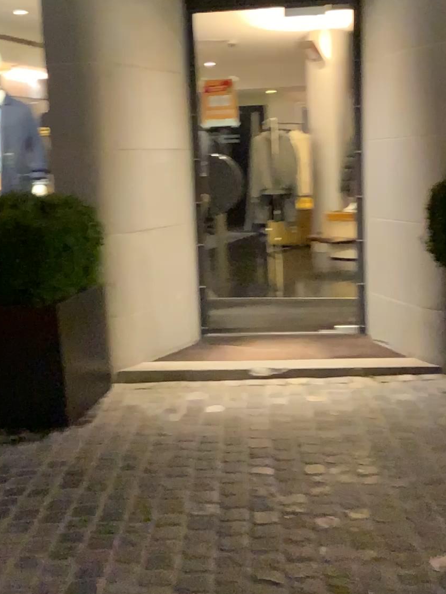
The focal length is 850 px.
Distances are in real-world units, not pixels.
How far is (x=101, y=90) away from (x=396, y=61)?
5.26ft

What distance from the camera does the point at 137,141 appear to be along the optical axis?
4.90 m

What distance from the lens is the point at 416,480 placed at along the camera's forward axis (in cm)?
315

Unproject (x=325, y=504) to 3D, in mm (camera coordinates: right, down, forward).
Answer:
(359, 729, 3014)

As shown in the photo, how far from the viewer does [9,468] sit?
3553 mm

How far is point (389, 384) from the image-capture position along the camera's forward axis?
4.35 m

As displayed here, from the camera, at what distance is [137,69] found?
4906 mm

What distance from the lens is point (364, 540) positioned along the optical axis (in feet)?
8.95

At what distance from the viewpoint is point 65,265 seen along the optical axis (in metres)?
3.99

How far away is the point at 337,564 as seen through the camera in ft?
8.51

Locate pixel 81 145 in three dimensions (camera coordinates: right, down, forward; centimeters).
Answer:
(-76, -81, 452)

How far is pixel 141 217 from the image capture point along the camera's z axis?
494 centimetres

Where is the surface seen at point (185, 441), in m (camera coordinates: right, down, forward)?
(-0.16, 0.63, 3.75)

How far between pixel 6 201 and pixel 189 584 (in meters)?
2.30
